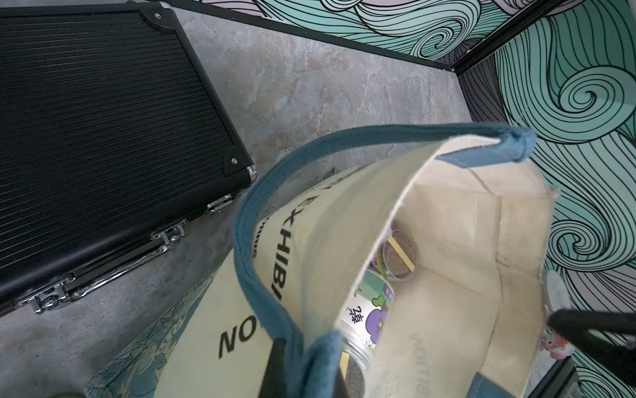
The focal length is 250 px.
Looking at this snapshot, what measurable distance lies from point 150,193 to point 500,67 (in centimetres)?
85.6

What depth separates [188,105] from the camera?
0.245 m

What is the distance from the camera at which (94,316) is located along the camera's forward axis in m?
0.209

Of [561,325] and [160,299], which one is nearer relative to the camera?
[561,325]

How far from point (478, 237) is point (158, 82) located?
1.100 feet

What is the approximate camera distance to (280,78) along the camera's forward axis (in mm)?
400

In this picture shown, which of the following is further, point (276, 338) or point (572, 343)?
point (572, 343)

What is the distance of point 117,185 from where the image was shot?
0.642 feet

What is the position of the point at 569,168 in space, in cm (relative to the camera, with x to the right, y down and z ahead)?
(57.7, -6.5, 62.8)

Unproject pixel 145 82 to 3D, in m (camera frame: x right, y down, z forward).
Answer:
(-0.165, -0.104, 0.228)

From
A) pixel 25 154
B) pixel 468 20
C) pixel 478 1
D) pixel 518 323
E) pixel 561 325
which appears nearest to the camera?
pixel 25 154

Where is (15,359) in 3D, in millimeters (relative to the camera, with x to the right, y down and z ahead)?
(-241, 119, 177)

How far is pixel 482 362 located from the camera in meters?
0.237

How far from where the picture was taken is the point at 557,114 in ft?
2.074

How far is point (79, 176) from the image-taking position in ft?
0.603

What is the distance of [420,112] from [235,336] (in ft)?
1.984

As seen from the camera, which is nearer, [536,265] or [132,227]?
[132,227]

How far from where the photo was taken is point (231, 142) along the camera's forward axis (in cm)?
25.9

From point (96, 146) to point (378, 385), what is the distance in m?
0.334

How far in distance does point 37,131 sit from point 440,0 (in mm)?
674

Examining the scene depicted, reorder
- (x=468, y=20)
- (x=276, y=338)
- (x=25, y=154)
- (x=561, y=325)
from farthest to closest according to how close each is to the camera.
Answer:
(x=468, y=20) > (x=561, y=325) > (x=25, y=154) > (x=276, y=338)

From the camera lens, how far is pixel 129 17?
0.773ft

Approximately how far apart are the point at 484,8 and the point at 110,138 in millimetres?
762
